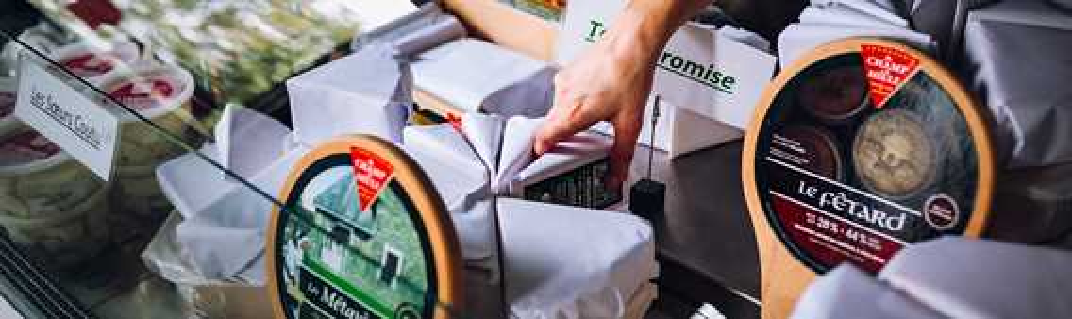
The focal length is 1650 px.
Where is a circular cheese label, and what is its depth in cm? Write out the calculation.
Pixel: (867, 155)
Edges: (746, 167), (989, 144)
Apparent span = sqrt((989 - 746)^2 + (167 - 144)^2) = 244 px
Physical span: about 18.9 cm
Distance = focal length * physical span / apparent span = 1650 * 18.9 / 244 = 127.8 cm
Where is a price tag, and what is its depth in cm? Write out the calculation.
Pixel: (67, 117)
Edges: (19, 74), (114, 159)
Apparent span = sqrt((114 - 19)^2 + (159 - 74)^2) = 127 px
Physical span: about 11.1 cm
Distance = focal length * physical span / apparent span = 1650 * 11.1 / 127 = 144.2 cm
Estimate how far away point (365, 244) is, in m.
1.23
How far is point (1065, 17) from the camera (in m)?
1.37
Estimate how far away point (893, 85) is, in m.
1.25
